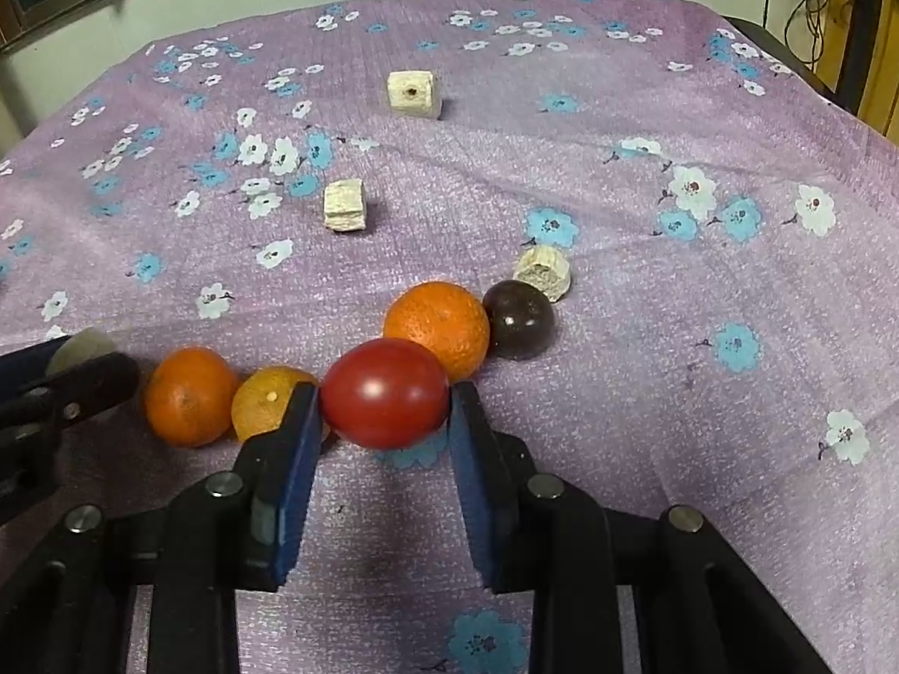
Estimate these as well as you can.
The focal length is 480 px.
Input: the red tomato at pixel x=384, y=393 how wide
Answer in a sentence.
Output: Edge to edge, the red tomato at pixel x=384, y=393 spans 30 millimetres.
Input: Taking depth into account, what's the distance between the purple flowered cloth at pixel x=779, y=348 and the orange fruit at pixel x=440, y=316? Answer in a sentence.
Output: The estimated distance from the orange fruit at pixel x=440, y=316 to the purple flowered cloth at pixel x=779, y=348 is 131 millimetres.
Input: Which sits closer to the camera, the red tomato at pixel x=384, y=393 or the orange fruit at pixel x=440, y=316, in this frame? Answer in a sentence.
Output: Out of the red tomato at pixel x=384, y=393 and the orange fruit at pixel x=440, y=316, closest to the camera is the red tomato.
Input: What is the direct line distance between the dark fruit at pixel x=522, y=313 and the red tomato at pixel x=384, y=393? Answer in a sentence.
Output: The estimated distance from the red tomato at pixel x=384, y=393 to the dark fruit at pixel x=522, y=313 is 62 millimetres.
